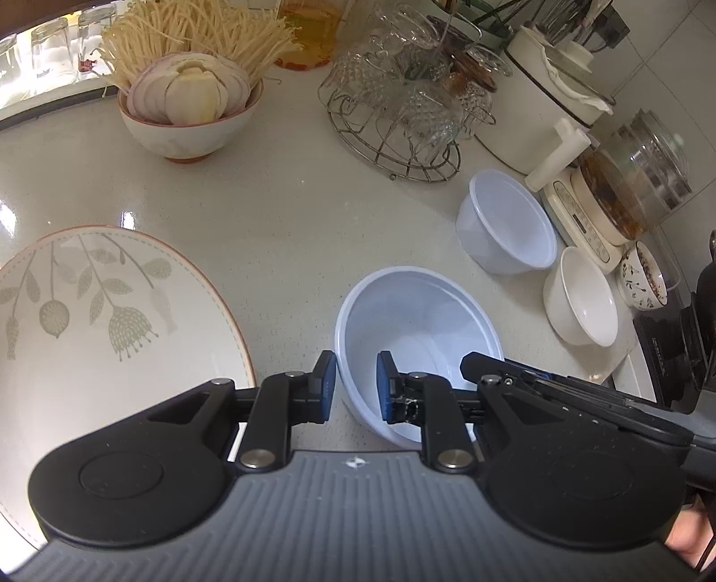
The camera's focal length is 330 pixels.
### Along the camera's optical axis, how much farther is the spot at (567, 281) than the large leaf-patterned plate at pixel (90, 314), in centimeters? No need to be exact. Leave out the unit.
21

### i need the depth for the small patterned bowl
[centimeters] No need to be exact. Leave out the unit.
37

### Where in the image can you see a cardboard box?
No cardboard box in this image.

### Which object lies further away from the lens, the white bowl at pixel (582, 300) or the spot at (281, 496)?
white bowl at pixel (582, 300)

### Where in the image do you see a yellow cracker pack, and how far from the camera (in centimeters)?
No yellow cracker pack in view.

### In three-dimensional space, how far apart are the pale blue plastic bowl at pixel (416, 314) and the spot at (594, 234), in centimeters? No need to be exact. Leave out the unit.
37

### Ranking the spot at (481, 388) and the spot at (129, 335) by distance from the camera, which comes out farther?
spot at (129, 335)

